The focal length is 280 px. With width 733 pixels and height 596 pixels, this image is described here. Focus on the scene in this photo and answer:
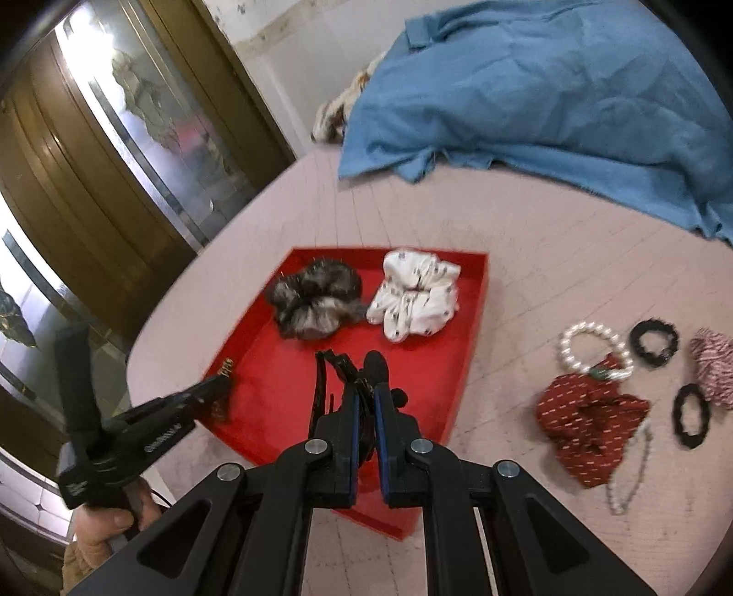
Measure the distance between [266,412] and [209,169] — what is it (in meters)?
0.988

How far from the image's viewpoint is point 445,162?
0.440 meters

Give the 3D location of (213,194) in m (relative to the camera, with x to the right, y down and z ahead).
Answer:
(-0.556, -0.457, 0.876)

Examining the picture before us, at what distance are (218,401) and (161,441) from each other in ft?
0.365

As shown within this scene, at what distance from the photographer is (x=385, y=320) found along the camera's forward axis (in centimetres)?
23.0

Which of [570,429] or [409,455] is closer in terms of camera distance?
[409,455]

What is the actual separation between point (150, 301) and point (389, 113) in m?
0.938

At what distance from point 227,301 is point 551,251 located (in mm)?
438

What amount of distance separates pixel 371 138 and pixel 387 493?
58.9 cm

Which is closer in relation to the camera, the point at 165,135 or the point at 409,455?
the point at 409,455

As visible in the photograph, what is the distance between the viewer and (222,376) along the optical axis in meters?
0.233

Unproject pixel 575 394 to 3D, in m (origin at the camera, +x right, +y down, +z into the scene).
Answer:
(0.140, 0.051, 0.141)

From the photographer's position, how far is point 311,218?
0.464 meters

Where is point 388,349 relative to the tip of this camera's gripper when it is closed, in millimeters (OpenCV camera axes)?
(22, -8, 115)

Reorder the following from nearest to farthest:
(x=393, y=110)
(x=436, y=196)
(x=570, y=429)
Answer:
(x=570, y=429), (x=436, y=196), (x=393, y=110)

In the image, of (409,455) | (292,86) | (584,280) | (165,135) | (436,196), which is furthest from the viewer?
(292,86)

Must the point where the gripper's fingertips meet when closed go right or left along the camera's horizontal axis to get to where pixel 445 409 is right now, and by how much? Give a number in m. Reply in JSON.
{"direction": "right", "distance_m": 0.060}

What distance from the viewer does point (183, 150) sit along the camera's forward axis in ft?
2.355

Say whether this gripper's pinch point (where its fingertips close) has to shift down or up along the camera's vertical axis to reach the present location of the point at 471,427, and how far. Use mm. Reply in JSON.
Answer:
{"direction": "down", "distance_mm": 43}

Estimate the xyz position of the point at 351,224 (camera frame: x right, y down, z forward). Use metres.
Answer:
(-0.016, -0.136, 0.403)

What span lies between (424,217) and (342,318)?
0.191 meters

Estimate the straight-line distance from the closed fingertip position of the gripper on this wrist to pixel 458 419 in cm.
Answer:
10.0

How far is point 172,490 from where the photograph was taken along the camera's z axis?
0.223 metres

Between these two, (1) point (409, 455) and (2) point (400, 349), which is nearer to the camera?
(1) point (409, 455)

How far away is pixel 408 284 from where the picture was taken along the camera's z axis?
233mm

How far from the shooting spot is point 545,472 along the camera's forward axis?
0.139m

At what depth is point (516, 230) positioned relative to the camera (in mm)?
282
